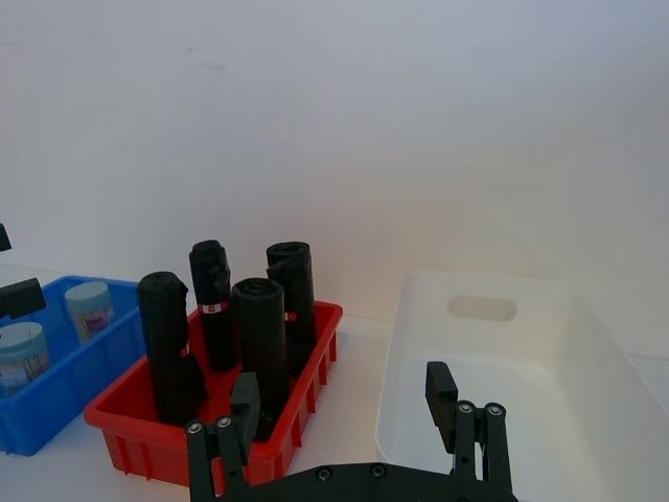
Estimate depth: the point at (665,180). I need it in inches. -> Roughly 17.7 inches.
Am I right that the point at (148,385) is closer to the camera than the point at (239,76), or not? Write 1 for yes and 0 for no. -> 1
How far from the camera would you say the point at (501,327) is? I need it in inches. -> It's 19.6 inches away.
